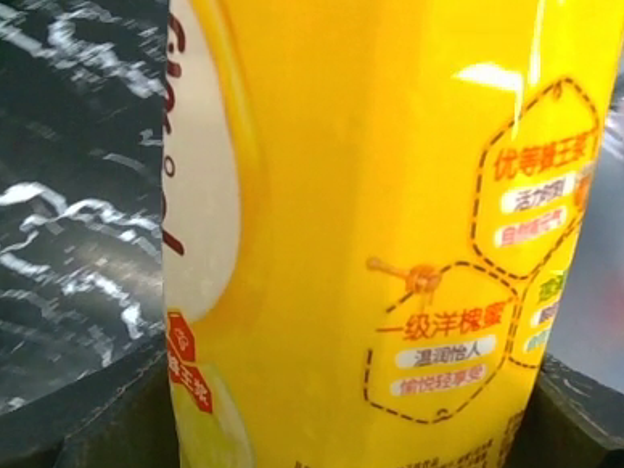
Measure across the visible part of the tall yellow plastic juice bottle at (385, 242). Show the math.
Physical span ≈ 5.3 cm
Opposite edges: (164, 232), (572, 251)
Span in pixels = √((572 - 164)² + (251 - 232)²) = 408 px
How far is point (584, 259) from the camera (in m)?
0.69
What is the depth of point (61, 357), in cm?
37.2
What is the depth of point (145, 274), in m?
0.42
